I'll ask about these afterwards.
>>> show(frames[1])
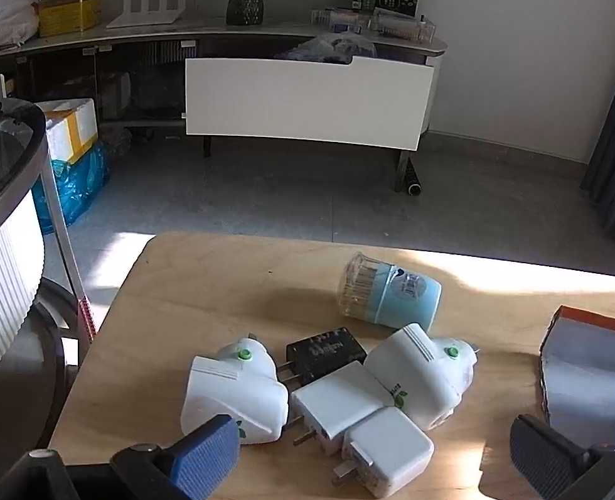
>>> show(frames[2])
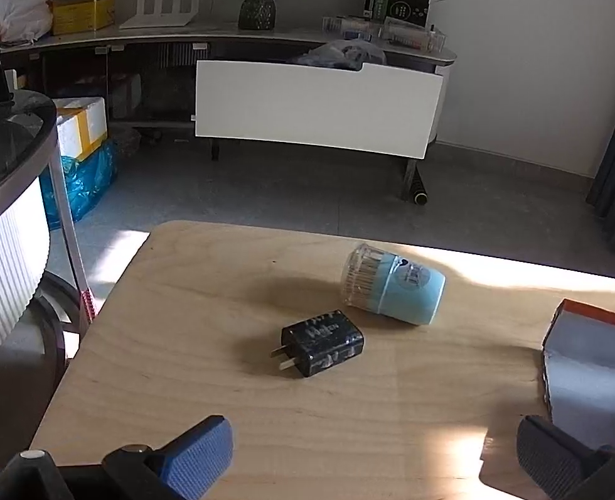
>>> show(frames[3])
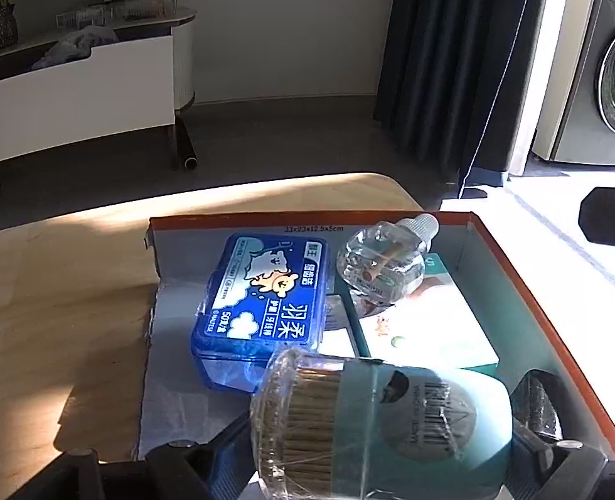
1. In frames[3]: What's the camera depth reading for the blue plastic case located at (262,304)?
210 mm
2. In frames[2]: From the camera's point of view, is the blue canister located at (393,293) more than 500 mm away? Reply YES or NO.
NO
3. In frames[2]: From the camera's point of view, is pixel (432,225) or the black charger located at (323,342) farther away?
pixel (432,225)
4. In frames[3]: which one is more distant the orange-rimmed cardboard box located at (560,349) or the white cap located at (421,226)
the white cap
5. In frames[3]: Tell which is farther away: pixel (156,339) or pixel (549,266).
pixel (549,266)
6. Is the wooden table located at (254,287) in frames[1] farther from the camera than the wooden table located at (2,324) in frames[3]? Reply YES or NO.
YES
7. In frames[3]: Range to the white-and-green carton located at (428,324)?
241 mm
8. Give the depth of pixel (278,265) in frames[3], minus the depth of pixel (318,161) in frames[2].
-1241 mm
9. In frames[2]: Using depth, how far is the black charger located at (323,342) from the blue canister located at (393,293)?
63 mm
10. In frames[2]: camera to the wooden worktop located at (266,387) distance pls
278 mm
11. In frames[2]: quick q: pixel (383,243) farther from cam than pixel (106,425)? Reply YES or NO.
YES
